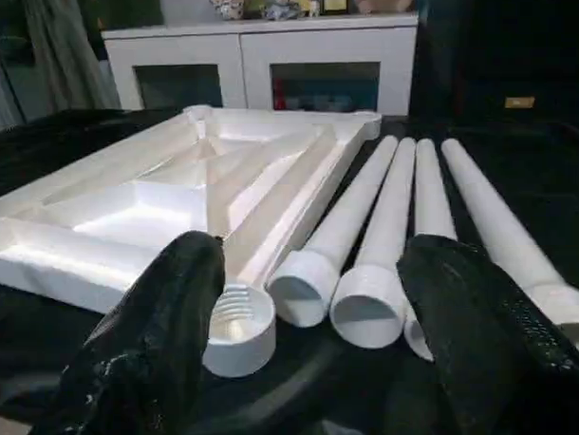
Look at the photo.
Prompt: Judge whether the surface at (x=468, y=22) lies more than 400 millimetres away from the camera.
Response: Yes.

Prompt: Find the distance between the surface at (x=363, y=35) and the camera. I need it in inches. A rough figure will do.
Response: 31 inches.

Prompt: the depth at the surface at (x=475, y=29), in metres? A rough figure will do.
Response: 0.76 metres.

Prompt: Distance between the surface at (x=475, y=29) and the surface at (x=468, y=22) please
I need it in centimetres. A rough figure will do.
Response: 2 centimetres.

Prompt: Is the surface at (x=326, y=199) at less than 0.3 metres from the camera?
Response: No.

